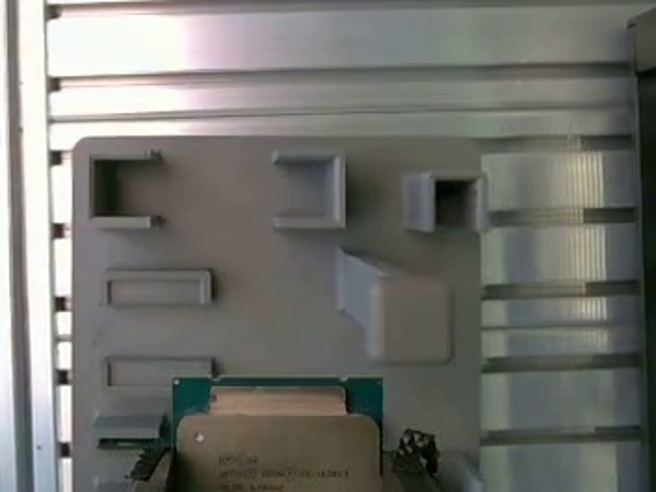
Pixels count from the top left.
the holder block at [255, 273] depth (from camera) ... 15.4 inches
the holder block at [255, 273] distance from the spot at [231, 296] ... 0.7 inches
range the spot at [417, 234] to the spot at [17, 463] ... 9.8 inches
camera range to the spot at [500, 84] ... 16.0 inches
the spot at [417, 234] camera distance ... 15.8 inches
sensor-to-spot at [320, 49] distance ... 15.5 inches
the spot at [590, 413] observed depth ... 16.8 inches
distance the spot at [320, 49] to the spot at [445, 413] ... 8.1 inches
